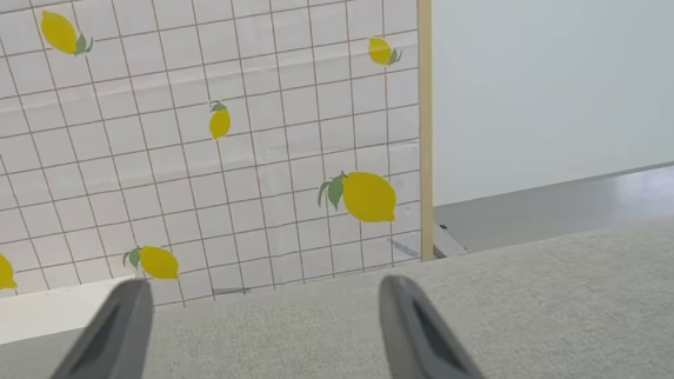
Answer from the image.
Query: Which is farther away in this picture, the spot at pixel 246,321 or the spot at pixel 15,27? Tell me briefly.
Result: The spot at pixel 15,27 is further.
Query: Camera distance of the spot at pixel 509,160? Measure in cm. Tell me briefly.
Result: 114.6 centimetres or so.
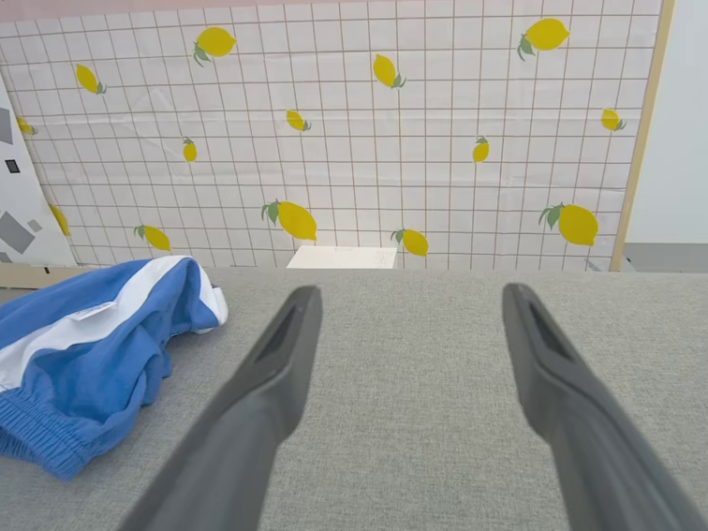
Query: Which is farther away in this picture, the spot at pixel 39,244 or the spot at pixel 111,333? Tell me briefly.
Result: The spot at pixel 39,244 is further.
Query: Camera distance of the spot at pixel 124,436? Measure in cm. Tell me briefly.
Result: 30.0 centimetres or so.
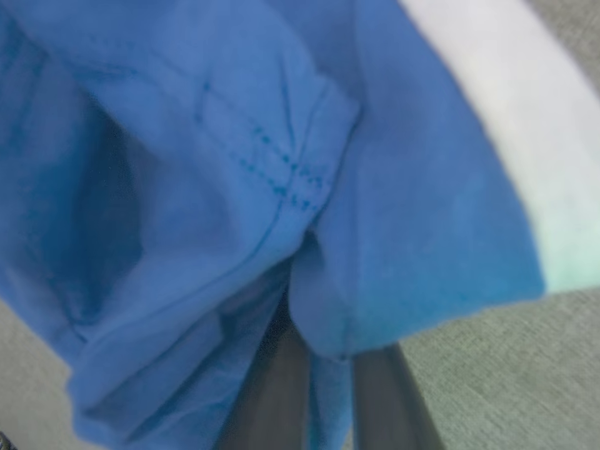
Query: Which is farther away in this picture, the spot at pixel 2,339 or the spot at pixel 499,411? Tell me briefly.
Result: The spot at pixel 2,339 is further.
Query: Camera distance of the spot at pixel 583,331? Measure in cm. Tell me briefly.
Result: 8.4 centimetres or so.
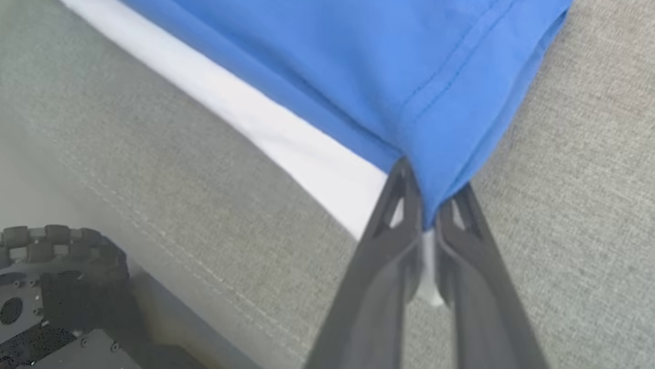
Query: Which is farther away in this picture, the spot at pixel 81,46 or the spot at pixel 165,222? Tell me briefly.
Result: The spot at pixel 81,46 is further.
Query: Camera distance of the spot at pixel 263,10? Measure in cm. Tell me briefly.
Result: 17.0 centimetres or so.
